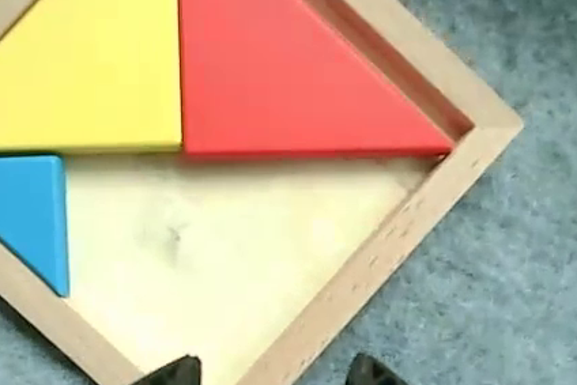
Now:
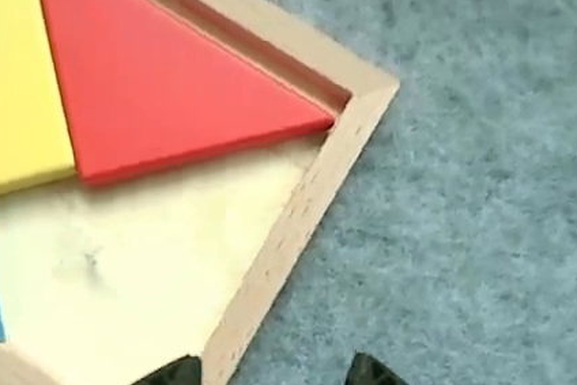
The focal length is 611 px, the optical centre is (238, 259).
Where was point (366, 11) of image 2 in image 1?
[489, 50]
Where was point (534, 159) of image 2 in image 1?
out of view
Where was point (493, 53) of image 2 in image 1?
out of view
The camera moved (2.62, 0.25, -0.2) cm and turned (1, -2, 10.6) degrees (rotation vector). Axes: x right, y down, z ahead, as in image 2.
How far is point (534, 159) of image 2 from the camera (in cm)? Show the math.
Match in image 1: out of view, so can't triangulate
Estimated depth ≈ 16.8 cm
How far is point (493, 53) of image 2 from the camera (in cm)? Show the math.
Match in image 1: out of view, so can't triangulate
Estimated depth ≈ 17.0 cm
